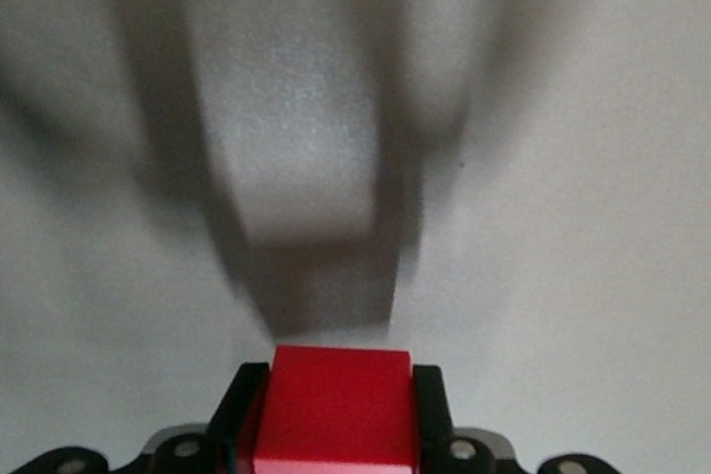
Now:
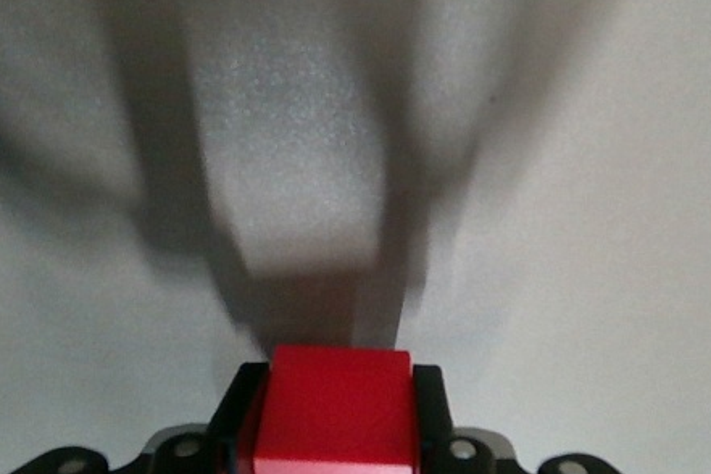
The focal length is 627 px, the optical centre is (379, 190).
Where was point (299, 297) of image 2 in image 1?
[302, 284]
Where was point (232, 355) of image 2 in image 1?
[237, 340]
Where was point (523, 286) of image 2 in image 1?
[514, 272]
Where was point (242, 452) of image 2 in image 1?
on the gripper
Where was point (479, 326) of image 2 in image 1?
[474, 314]
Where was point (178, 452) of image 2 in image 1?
on the gripper
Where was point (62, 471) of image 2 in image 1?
on the gripper
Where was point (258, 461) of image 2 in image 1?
on the gripper
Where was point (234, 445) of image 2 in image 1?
on the gripper
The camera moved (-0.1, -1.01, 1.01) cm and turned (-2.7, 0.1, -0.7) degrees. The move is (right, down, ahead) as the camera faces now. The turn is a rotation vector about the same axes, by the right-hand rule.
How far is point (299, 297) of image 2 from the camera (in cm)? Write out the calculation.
Match in image 1: (302, 284)
Lens distortion: small
With the camera's turn undone = (302, 284) rotated by (2.7, -0.1, 0.7) degrees = (300, 253)
Disparity in y = 253 − 297 = -44 px
Pixels from centre = 253 − 190 = 63 px
Depth = (focal length × move down − pixels from centre × move ahead) / disparity = (627 × (-1.01) − 63 × 1.01) / (-44) = (-633.27 − 63.63) / (-44) = -696.9 / (-44) = 15.8 cm
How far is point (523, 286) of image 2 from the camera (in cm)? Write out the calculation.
Match in image 1: (514, 272)
Lens distortion: small
With the camera's turn undone = (514, 272) rotated by (2.7, -0.1, 0.7) degrees = (511, 244)
Disparity in y = 244 − 286 = -42 px
Pixels from centre = 244 − 190 = 54 px
Depth = (focal length × move down − pixels from centre × move ahead) / disparity = (627 × (-1.01) − 54 × 1.01) / (-42) = (-633.27 − 54.54) / (-42) = -687.81 / (-42) = 16.4 cm
